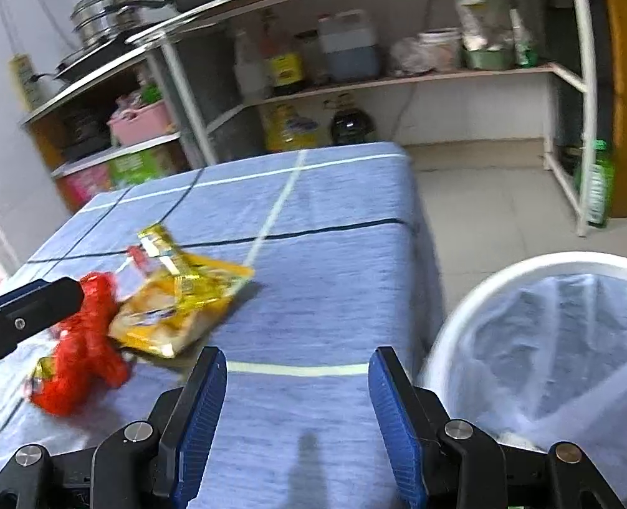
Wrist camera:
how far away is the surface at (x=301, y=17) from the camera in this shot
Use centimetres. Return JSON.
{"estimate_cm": 104.1}
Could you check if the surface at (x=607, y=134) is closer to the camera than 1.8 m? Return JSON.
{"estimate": true}
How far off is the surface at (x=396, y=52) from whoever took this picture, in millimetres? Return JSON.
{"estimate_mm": 980}
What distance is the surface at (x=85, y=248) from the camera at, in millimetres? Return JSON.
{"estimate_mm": 476}
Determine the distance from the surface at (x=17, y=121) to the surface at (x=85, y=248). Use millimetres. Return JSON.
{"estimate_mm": 1036}
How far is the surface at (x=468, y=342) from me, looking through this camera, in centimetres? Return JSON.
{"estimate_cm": 25.2}
